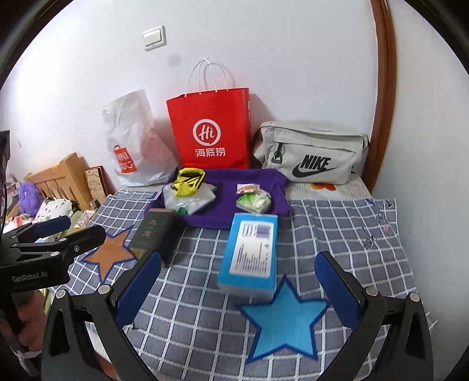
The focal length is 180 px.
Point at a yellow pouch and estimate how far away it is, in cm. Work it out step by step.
Position in the image: (188, 182)
Opposite edges: (171, 182), (202, 182)
Size in pixels = 202 - 171 = 31 px
Actual size ≈ 8.0 cm
Depth = focal length × actual size / size in pixels = 180 × 8.0 / 31 = 46.5 cm
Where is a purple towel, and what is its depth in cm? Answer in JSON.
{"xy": [226, 202], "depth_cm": 48.3}
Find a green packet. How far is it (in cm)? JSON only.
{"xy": [253, 202], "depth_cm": 43.7}
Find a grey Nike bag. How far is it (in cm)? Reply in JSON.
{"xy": [311, 155], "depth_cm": 47.7}
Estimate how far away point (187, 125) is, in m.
0.493
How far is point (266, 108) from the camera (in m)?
0.544
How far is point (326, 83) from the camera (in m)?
0.454
